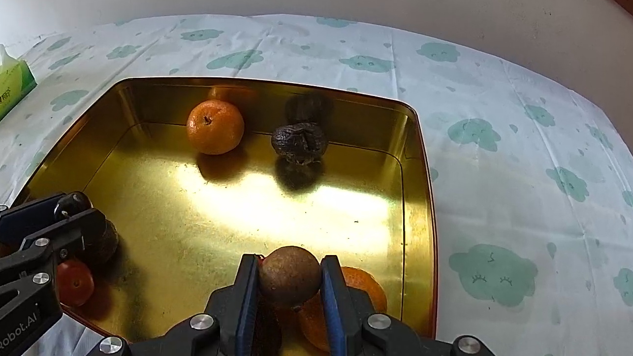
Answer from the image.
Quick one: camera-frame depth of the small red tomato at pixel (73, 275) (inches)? Roughly 5.1in.
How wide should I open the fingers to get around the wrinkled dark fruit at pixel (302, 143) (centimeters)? Roughly 3.6cm.
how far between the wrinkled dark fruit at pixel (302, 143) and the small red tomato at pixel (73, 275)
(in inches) Roughly 6.4in.
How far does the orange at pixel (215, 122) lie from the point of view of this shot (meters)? Roughly 0.199m.
